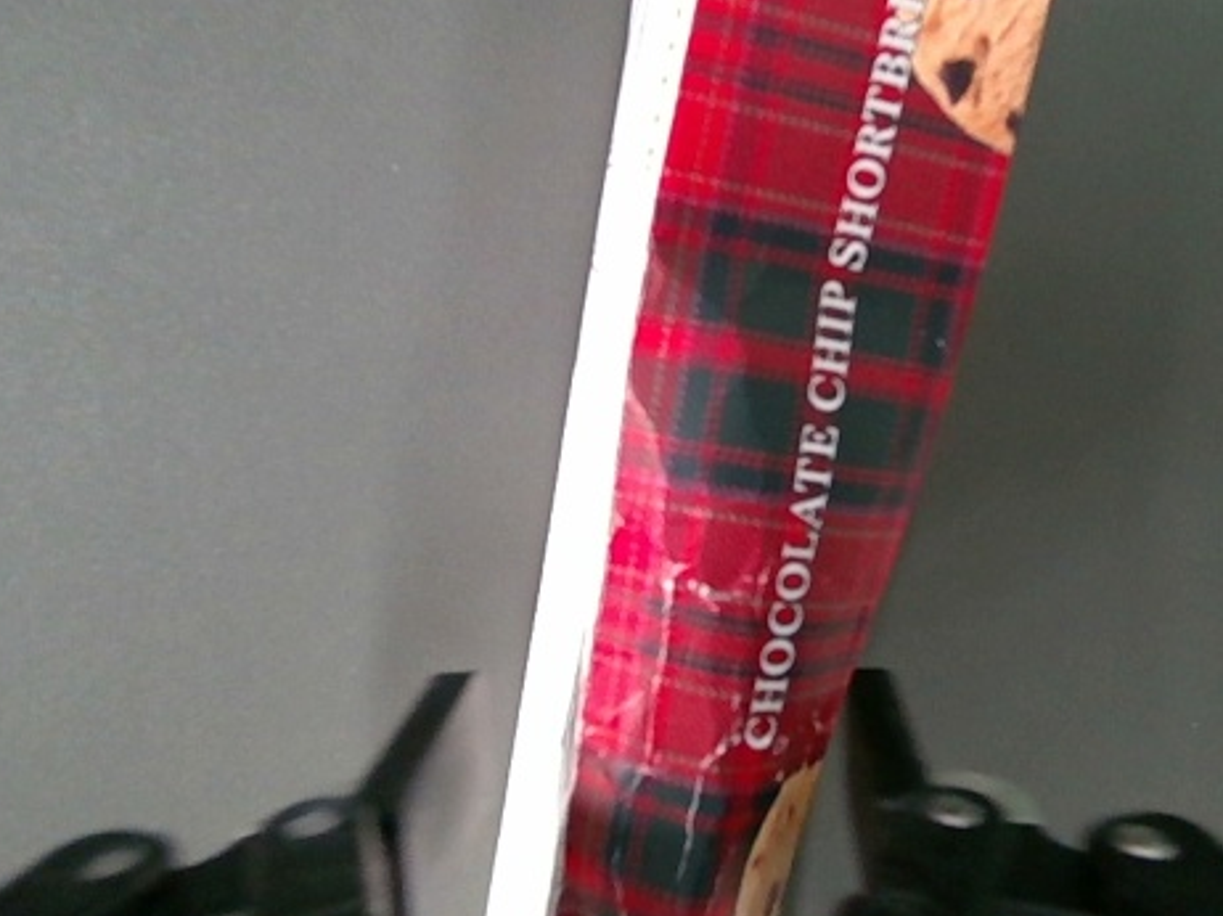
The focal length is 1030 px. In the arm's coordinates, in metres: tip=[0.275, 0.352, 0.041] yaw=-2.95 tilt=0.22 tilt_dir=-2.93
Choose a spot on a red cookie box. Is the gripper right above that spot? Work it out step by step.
Red cookie box: pixel (787, 440)
Going straight down, the gripper lands at: (651, 700)
Gap right in the picture: about 0.010 m
Gap up in the picture: about 0.051 m
Picture right, in the arm's axes = (cos(yaw), sin(yaw)) = (cos(-2.95), sin(-2.95)) = (-0.982, -0.190)
Picture up, in the arm's axes = (-sin(yaw), cos(yaw)) = (0.190, -0.982)
Move = gap right * picture right + gap up * picture up = 0.010 * (-0.982, -0.190) + 0.051 * (0.190, -0.982) = (0.000, -0.052) m
Goal = tip + move = (0.275, 0.352) + (0.000, -0.052) = (0.275, 0.300) m
Length of the move = sqrt(0.000^2 + (-0.052)^2) = 0.052 m
Lined up (within 0.02 m)? 0.052 >= 0.02, so no
